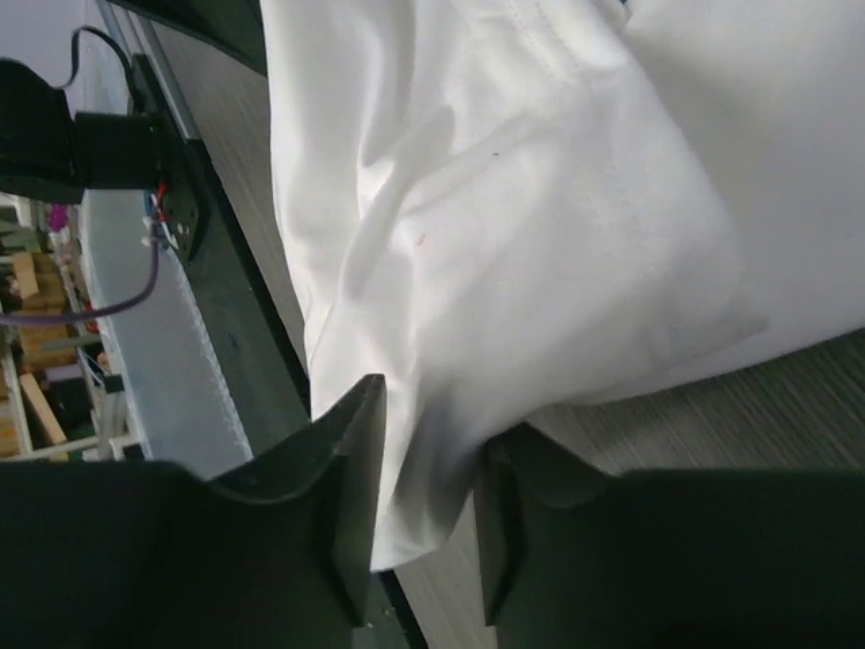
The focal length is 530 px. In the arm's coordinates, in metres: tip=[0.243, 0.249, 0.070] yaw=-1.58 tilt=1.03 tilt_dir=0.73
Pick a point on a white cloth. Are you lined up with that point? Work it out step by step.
White cloth: at (577, 142)
Spot straight below the gripper: (550, 354)
Offset right in the image ~ 0.027 m
Offset up in the image ~ 0.066 m
Image right, in the arm's axes = (cos(yaw), sin(yaw)) = (cos(-1.58), sin(-1.58)) = (-0.009, -1.000)
Image up, in the arm's axes = (-sin(yaw), cos(yaw)) = (1.000, -0.009)
Move = offset right * image right + offset up * image up = 0.027 * (-0.009, -1.000) + 0.066 * (1.000, -0.009) = (0.066, -0.028) m
Goal = tip + move = (0.243, 0.249) + (0.066, -0.028) = (0.309, 0.221) m
Length of the move = sqrt(0.066**2 + (-0.028)**2) = 0.072 m
Lined up (within 0.02 m)? 0.072 >= 0.02, so no
